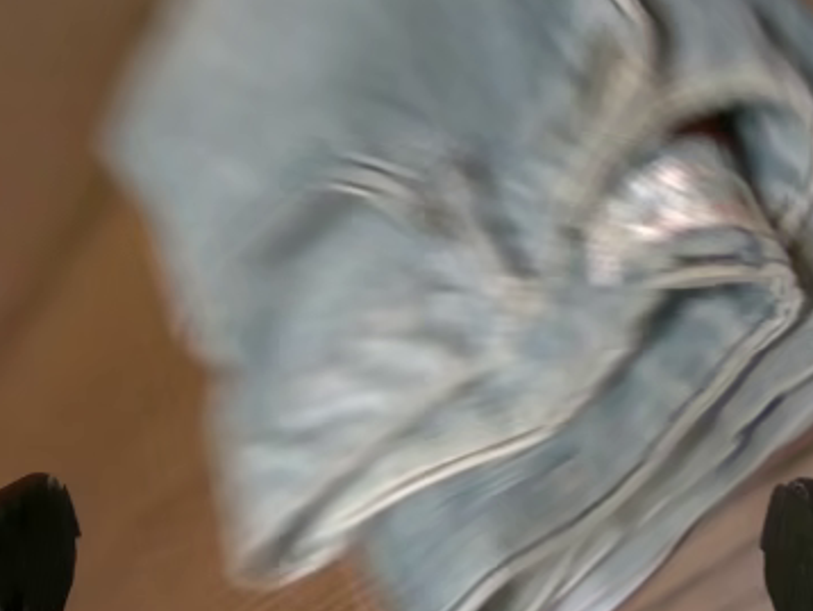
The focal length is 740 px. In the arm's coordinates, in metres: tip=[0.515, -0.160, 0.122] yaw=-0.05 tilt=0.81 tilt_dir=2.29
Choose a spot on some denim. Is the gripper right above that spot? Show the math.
Denim: at (573, 237)
Spot straight below the gripper: (651, 439)
Gap right in the image ≈ -0.012 m
Gap up in the image ≈ 0.046 m
Image right, in the arm's axes = (cos(yaw), sin(yaw)) = (cos(-0.05), sin(-0.05)) = (0.999, -0.050)
Image up, in the arm's axes = (-sin(yaw), cos(yaw)) = (0.050, 0.999)
Move = gap right × image right + gap up × image up = -0.012 × (0.999, -0.050) + 0.046 × (0.050, 0.999) = (-0.010, 0.047) m
Goal = tip + move = (0.515, -0.160) + (-0.010, 0.047) = (0.505, -0.113) m
Length of the move = √((-0.010)² + 0.047²) = 0.048 m
Lined up (within 0.02 m)? 0.048 ≥ 0.02, so no
